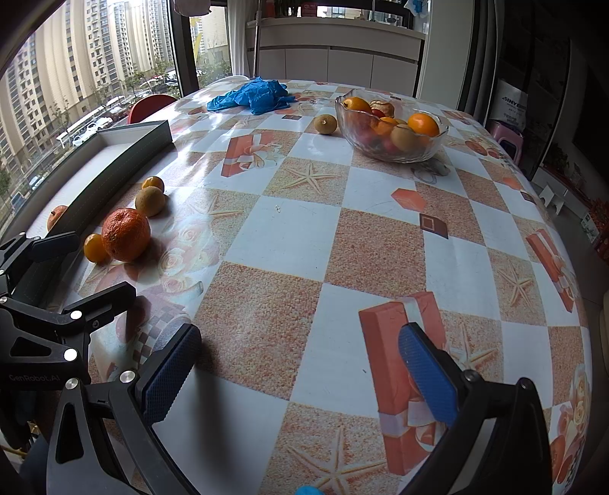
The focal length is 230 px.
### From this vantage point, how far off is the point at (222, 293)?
About 12.6 centimetres

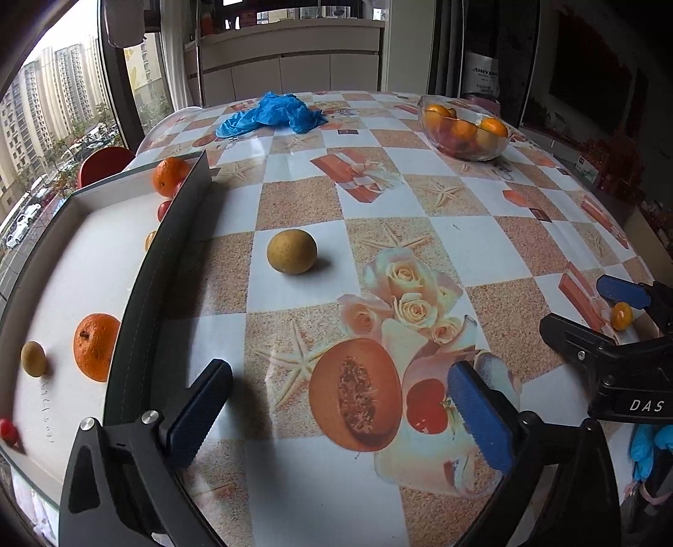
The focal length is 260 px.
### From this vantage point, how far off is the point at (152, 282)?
About 11.7 centimetres

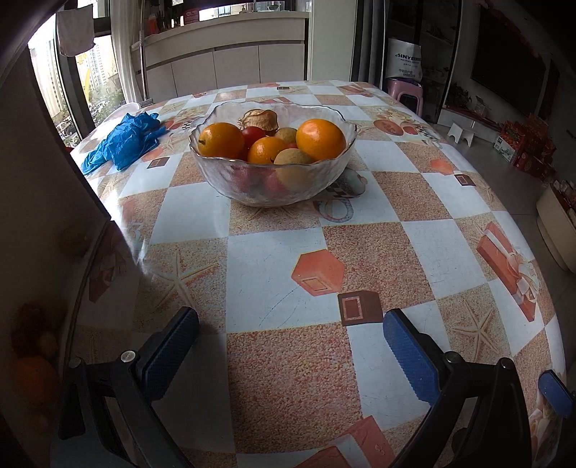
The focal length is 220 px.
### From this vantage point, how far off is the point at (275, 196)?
About 13.8 centimetres

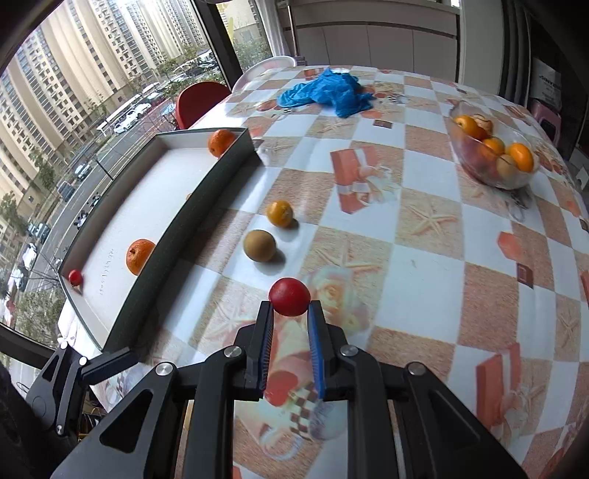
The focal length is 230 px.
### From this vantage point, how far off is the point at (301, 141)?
About 25.6 centimetres

